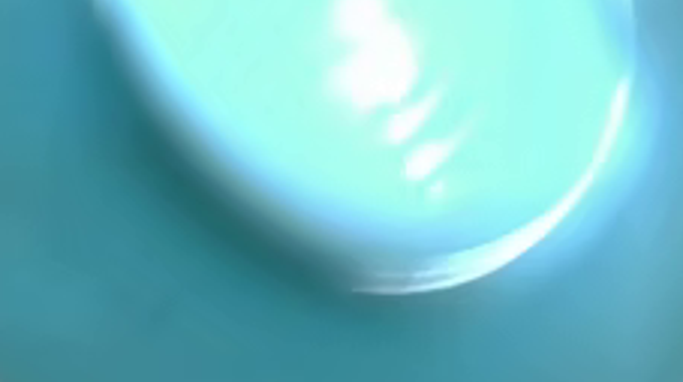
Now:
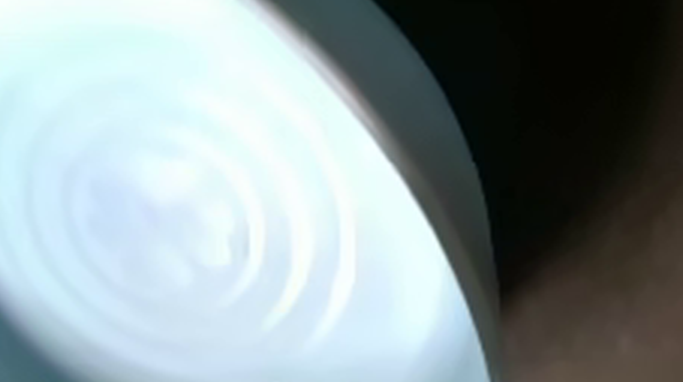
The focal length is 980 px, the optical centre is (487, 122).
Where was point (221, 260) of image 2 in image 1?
[400, 89]
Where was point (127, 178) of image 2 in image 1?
[317, 2]
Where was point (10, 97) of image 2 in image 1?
out of view
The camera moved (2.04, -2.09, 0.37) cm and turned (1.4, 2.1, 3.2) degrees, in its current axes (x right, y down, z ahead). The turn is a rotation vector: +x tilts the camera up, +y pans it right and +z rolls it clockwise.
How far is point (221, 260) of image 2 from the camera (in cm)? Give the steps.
In image 1: (400, 89)
Lens distortion: small
Corrected for the turn = (400, 89) rotated by (-1.4, -2.1, -3.2) degrees = (363, 119)
Shift in x = 363 - 221 = 142 px
Pixels from centre = 363 - 487 = -124 px
Depth = (focal length × move right - pixels from centre × move ahead) / shift = (980 × 2.04 - (-124) × 0.37) / 142 = (1999.2 - (-45.88)) / 142 = 2045.08 / 142 = 14.4 cm
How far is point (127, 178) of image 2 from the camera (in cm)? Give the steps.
In image 1: (317, 2)
Lens distortion: small
Corrected for the turn = (317, 2) rotated by (-1.4, -2.1, -3.2) degrees = (274, 36)
Shift in x = 274 - 127 = 147 px
Pixels from centre = 274 - 487 = -213 px
Depth = (focal length × move right - pixels from centre × move ahead) / shift = (980 × 2.04 - (-213) × 0.37) / 147 = (1999.2 - (-78.81)) / 147 = 2078.01 / 147 = 14.1 cm
